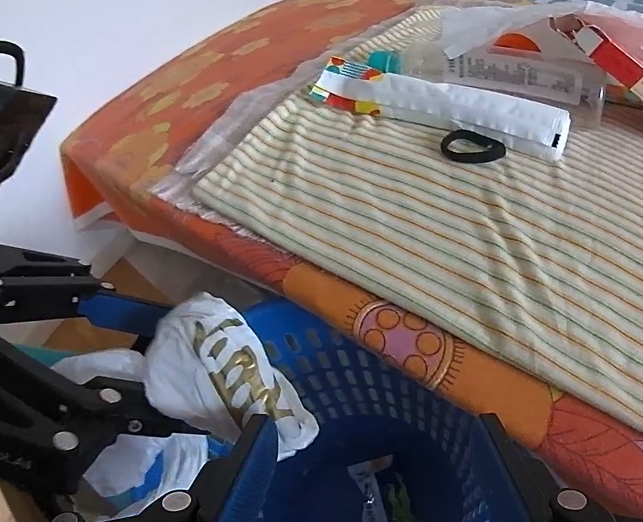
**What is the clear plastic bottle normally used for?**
It is normally used for holding liquid.

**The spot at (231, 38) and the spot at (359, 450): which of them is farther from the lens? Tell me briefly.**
The more distant is the spot at (231, 38).

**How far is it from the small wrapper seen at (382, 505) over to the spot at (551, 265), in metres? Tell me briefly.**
approx 0.317 m

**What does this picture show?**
Black and blue gripper parts are in view near a blue plastic basket and a crumpled white bag, beside a surface covered with patterned and striped cloths that hold a few small items.

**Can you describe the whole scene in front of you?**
A surface is covered with an orange and red patterned cloth, with a striped cloth laid on top. On the striped cloth are a clear plastic bottle, a long white packet with a colourful end, and a black loop. Below the edge is a blue basket with holes in its sides and a little litter inside, with a crumpled white bag with gold lettering next to your gripper.

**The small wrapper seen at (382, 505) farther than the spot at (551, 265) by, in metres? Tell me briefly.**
by 0.180 m

